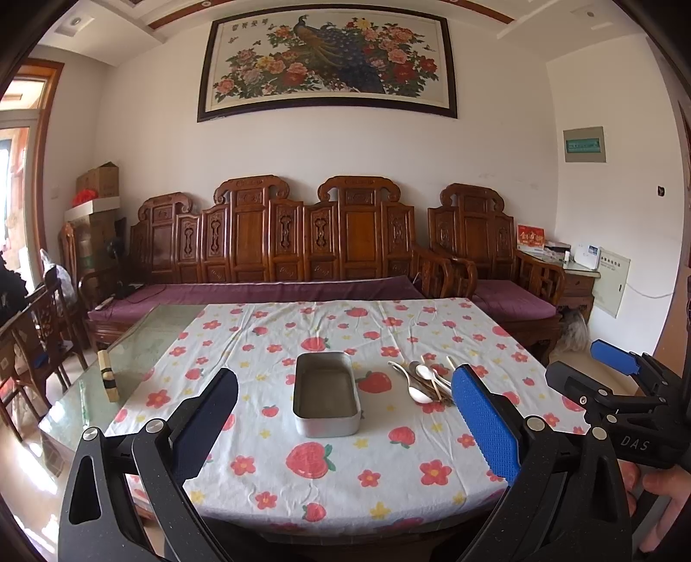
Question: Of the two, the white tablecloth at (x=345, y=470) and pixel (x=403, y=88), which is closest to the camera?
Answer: the white tablecloth at (x=345, y=470)

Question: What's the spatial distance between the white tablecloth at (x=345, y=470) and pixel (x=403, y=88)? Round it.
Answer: ~7 feet

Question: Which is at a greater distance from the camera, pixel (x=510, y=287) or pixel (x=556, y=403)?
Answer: pixel (x=510, y=287)

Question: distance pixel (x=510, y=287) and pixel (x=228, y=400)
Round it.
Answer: ~6 feet

